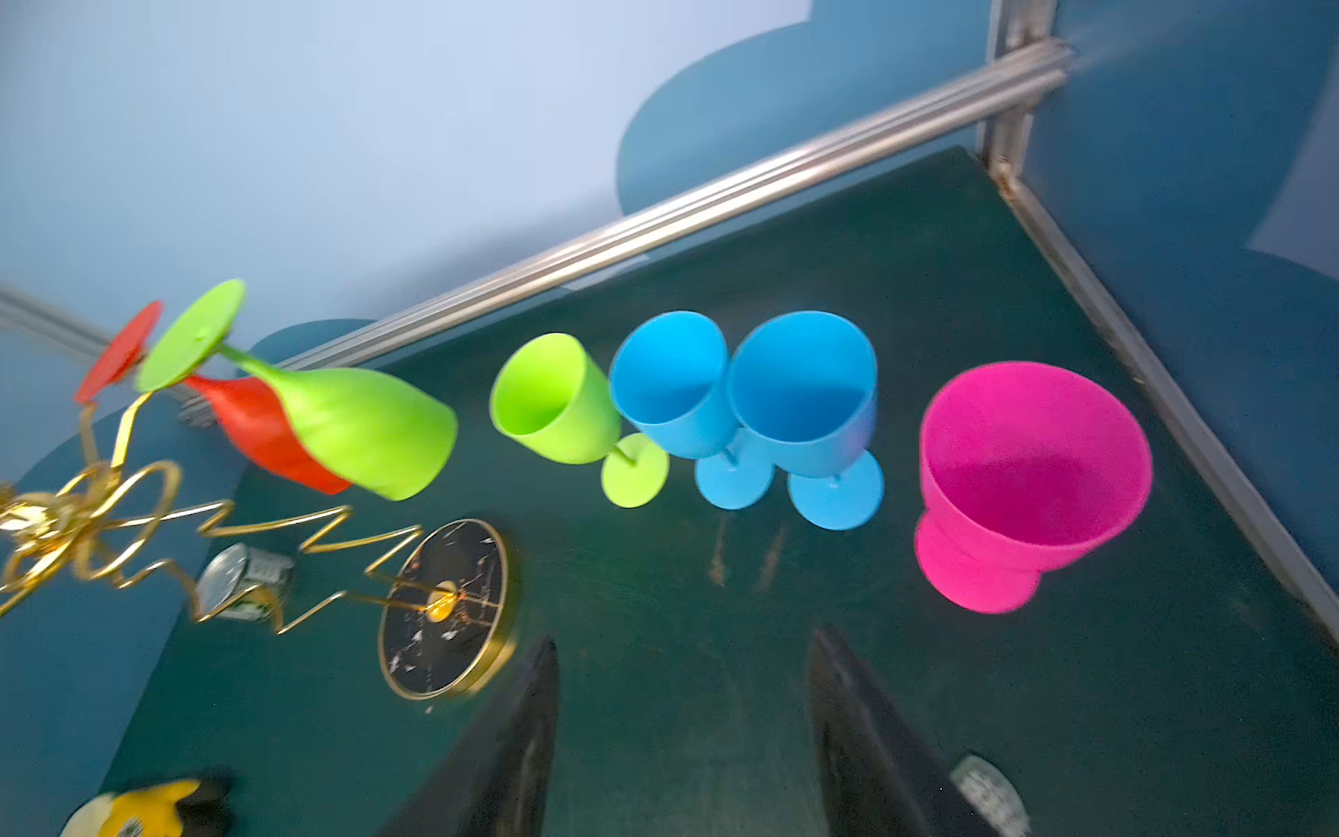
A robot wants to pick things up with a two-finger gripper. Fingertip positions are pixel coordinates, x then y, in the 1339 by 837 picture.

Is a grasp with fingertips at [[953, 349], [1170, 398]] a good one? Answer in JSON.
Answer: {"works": false, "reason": "slips"}

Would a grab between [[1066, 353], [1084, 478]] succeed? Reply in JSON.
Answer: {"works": false, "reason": "finger_hits_object"}

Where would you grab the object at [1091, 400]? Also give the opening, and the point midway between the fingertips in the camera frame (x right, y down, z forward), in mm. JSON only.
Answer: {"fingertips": [[915, 465], [1105, 551]], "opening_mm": 90, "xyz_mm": [180, 63, 258]}

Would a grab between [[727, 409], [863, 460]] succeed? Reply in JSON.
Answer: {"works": true}

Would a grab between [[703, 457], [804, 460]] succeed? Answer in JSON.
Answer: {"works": false, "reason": "finger_hits_object"}

